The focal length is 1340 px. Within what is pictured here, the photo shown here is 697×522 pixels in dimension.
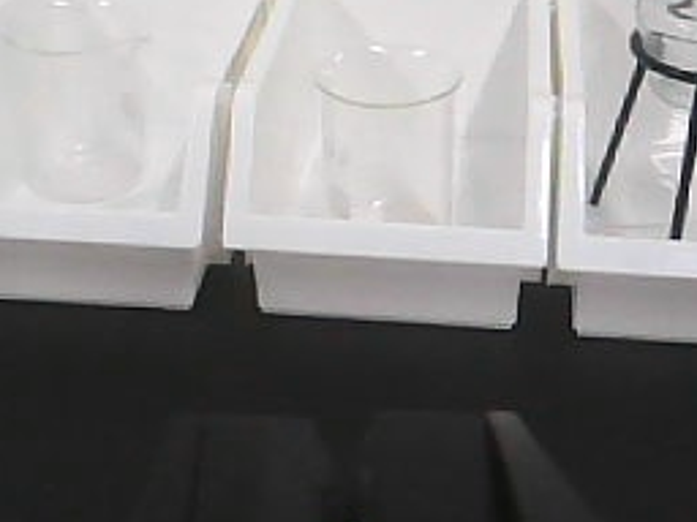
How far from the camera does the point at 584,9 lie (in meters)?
0.758

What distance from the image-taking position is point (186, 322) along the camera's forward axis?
0.668 metres

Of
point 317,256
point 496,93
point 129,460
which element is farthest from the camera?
point 496,93

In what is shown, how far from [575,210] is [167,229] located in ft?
0.623

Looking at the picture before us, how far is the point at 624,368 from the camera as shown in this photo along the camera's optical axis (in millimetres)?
638

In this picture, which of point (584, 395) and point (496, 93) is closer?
point (584, 395)

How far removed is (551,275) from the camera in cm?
64.6

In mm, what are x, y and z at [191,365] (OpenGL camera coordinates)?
(-74, -49, -640)

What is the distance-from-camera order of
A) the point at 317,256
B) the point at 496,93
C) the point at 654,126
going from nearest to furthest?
the point at 317,256 < the point at 654,126 < the point at 496,93

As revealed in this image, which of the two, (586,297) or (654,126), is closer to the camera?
(586,297)

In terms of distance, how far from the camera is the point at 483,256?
0.614m

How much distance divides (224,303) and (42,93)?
0.174 metres

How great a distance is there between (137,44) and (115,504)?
321mm

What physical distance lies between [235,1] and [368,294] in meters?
0.228

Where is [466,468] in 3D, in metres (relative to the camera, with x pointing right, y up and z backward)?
(0.010, -0.017, -0.113)

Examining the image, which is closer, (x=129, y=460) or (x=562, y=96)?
(x=129, y=460)

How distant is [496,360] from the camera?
0.643 m

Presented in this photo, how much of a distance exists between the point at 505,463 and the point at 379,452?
11mm

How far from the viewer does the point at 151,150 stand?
0.794 metres

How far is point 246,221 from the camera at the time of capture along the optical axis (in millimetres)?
627

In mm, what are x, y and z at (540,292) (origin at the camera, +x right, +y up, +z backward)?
(98, -16, -689)

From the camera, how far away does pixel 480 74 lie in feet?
2.616

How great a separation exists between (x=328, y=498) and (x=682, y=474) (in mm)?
498
